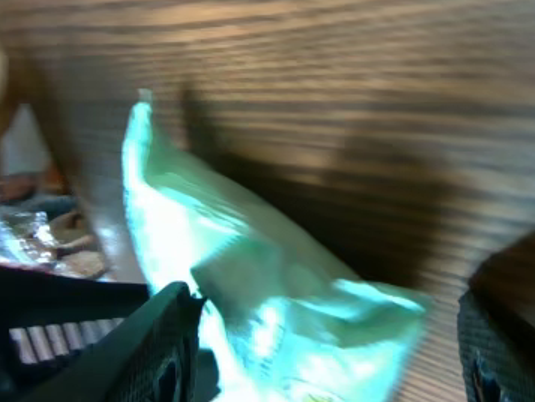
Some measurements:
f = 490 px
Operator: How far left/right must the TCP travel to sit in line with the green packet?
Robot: 0.6 cm left
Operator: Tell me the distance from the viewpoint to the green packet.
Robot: ~9.4 cm
